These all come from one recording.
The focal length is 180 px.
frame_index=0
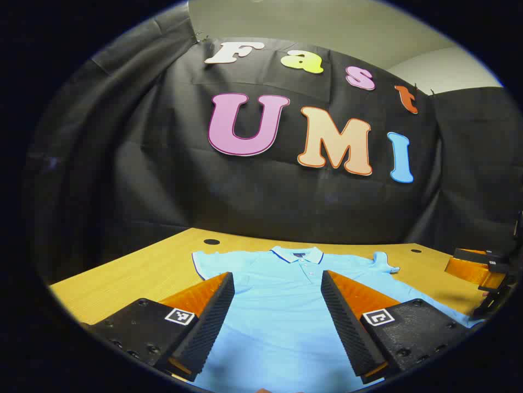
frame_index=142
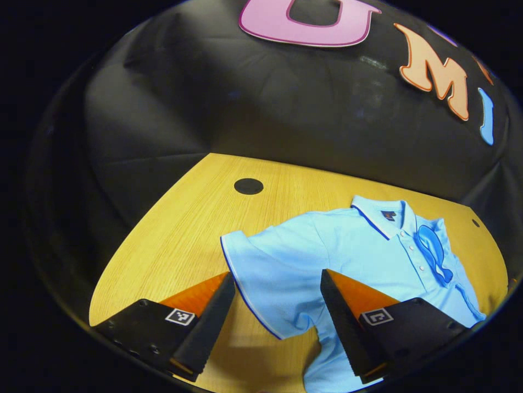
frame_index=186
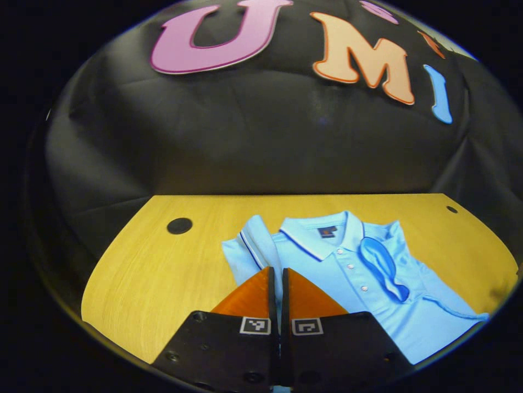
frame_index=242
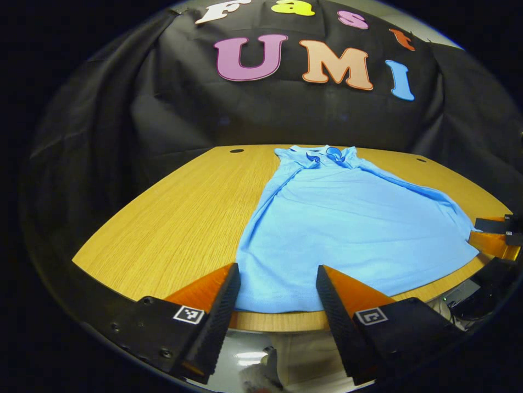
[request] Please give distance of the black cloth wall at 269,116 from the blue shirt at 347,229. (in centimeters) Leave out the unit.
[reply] 63.6
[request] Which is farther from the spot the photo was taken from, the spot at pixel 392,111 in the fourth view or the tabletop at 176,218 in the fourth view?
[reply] spot at pixel 392,111 in the fourth view
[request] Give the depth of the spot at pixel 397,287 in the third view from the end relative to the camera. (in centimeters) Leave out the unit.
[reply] 14.0
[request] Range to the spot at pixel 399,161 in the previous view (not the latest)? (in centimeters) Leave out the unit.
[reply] 36.7
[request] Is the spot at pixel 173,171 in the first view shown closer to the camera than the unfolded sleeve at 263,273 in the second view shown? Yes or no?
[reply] No.
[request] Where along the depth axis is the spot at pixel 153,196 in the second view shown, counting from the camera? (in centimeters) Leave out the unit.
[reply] 44.0
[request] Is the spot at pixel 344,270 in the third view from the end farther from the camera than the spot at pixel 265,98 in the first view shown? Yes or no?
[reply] No.
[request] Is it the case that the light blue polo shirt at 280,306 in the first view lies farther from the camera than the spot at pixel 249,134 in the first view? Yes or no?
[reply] No.
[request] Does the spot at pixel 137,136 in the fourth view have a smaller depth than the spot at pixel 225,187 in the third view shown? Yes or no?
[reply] No.
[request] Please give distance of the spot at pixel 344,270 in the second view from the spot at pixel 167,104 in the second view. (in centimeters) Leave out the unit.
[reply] 47.5
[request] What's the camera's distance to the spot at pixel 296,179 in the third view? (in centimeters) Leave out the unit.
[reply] 40.0
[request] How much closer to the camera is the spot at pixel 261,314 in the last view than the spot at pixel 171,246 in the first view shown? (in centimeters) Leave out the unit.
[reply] 32.3
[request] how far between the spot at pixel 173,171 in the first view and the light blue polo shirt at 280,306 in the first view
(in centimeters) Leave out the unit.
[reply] 63.2
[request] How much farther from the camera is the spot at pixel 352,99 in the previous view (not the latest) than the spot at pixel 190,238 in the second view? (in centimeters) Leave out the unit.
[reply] 9.5
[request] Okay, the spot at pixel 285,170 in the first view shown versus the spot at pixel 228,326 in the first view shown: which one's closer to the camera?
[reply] spot at pixel 228,326 in the first view shown
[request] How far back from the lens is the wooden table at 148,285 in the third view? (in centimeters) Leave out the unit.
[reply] 17.0
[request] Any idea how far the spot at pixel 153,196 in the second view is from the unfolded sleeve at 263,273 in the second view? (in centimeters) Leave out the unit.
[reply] 43.1
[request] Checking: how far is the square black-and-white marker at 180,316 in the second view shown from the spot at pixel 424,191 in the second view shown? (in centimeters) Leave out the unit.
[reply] 64.0
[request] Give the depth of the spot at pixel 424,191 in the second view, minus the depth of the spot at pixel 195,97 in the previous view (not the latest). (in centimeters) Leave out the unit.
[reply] 8.8
